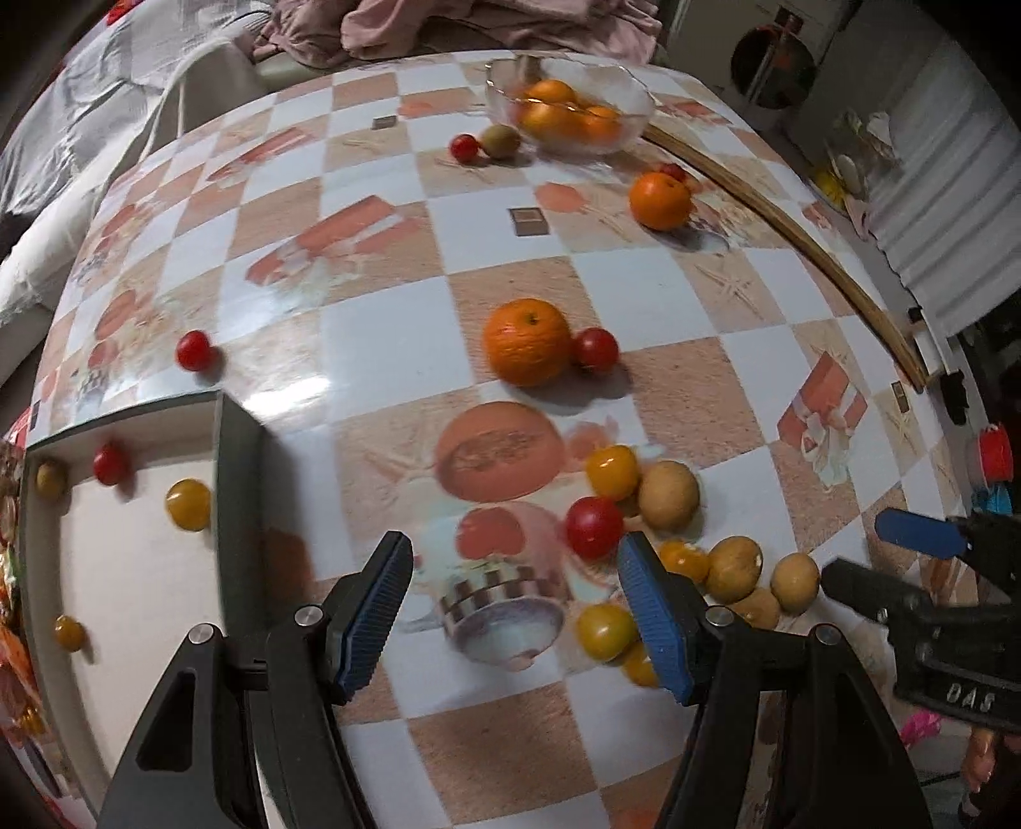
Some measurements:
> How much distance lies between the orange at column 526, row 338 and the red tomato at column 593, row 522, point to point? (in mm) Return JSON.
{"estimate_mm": 71}
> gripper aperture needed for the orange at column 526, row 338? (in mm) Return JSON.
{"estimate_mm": 34}
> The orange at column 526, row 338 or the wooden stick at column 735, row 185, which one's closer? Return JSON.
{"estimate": "orange"}
